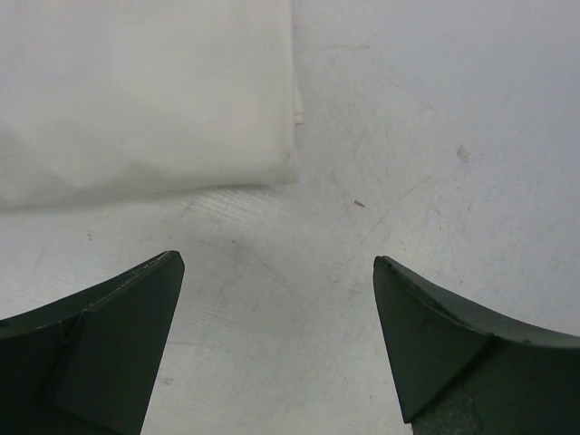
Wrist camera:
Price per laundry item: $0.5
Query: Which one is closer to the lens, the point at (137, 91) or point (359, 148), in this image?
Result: the point at (137, 91)
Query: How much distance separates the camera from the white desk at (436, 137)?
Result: 36.2 cm
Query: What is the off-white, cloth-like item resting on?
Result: A pale, scuffed flat surface
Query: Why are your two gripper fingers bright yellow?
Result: They aren't yellow; the two gripper fingers in view are dark, close to black.
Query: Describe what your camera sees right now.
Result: A plain off-white item that looks like folded cloth lies at the upper left on a pale grey-white surface with small marks and scuffs. Two dark gripper fingers reach in from the bottom left and bottom right corners. The rest of the surface is empty.
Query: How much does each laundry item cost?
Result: Each laundry item costs $0.5.
